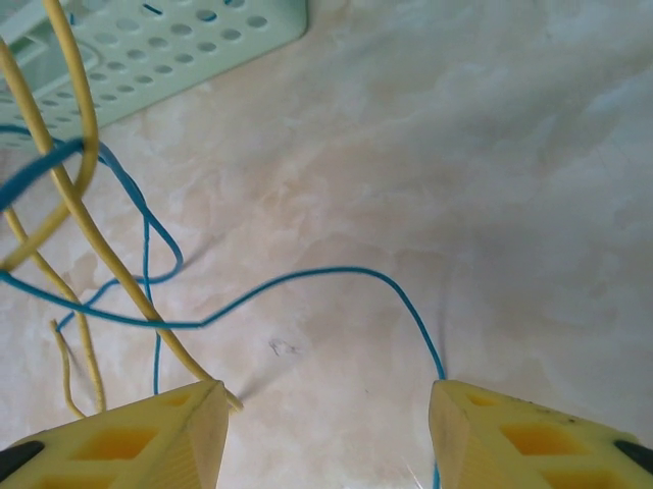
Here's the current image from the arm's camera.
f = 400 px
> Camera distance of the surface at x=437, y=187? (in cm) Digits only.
15.1
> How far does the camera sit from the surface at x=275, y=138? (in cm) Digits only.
19.1
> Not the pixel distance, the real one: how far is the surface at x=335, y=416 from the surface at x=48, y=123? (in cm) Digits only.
23.8
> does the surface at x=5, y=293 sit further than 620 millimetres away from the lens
no
